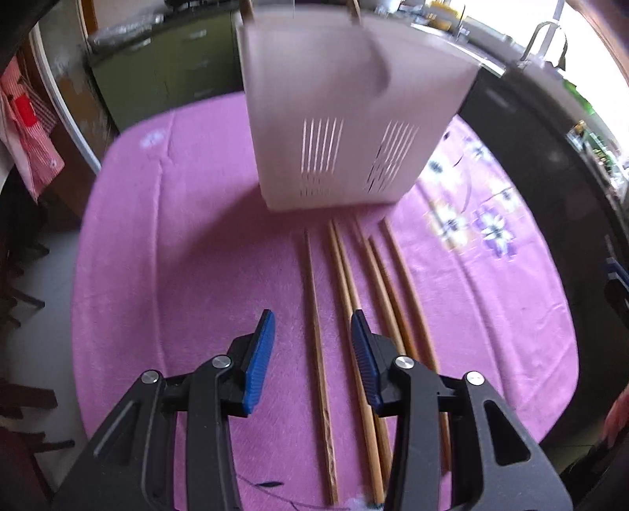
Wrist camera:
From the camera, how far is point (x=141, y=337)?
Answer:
Roughly 153mm from the viewpoint.
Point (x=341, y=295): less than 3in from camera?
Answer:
No.
